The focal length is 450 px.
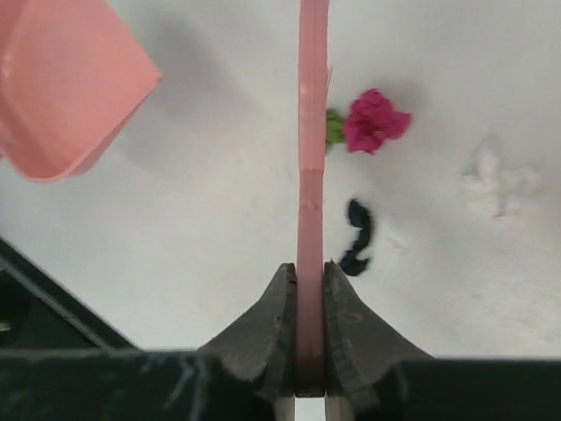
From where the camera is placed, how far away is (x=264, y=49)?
44.5 cm

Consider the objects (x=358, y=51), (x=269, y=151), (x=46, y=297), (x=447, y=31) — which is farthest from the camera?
(x=46, y=297)

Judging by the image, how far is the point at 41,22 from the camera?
1.107 ft

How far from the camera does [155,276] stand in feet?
1.57

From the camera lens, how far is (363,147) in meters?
0.38

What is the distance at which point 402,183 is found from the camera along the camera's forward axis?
0.39m

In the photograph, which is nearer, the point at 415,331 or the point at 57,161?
the point at 57,161

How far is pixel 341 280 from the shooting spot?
11.9 centimetres

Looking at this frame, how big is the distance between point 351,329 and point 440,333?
0.33 meters

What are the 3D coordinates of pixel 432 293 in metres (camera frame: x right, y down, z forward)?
(0.133, 0.072, 0.379)

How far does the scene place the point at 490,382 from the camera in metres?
0.03

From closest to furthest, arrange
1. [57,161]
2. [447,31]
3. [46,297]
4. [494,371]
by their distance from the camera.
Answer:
[494,371]
[57,161]
[447,31]
[46,297]

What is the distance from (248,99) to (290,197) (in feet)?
0.35

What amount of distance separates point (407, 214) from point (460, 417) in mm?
374

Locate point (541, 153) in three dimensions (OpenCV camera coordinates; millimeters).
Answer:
(216, -48, 352)

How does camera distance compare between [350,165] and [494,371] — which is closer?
[494,371]

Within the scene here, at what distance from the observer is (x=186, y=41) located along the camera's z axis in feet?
1.57

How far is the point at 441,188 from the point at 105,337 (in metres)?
0.39

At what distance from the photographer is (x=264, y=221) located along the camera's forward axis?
1.437 feet

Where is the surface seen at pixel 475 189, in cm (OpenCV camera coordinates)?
(16.7, -1.8, 36.9)

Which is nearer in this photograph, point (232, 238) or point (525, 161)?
point (525, 161)

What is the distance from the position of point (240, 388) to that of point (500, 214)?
37.2 cm

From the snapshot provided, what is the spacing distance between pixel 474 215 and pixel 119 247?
367 millimetres
